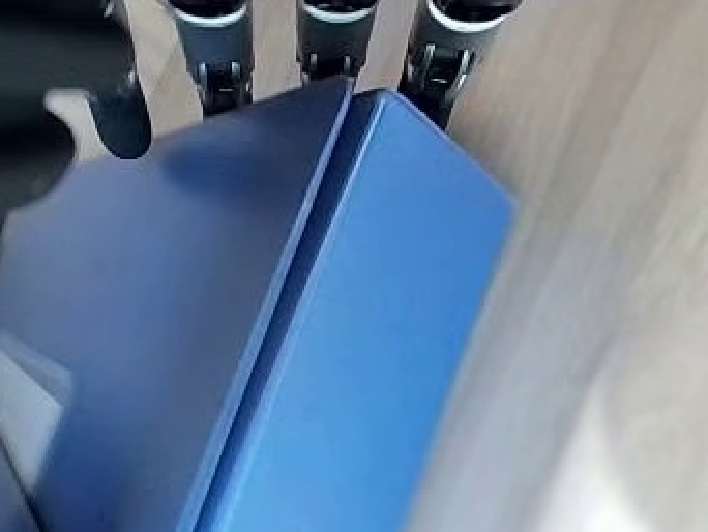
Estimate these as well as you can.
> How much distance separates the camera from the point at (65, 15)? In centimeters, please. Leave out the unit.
4.7
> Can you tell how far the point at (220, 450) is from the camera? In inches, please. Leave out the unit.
4.0
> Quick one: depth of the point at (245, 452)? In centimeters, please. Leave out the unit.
10.0
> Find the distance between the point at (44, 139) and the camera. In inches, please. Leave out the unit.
2.0
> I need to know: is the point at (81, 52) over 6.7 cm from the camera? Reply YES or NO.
NO
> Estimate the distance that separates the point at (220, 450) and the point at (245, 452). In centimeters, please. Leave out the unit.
0.4
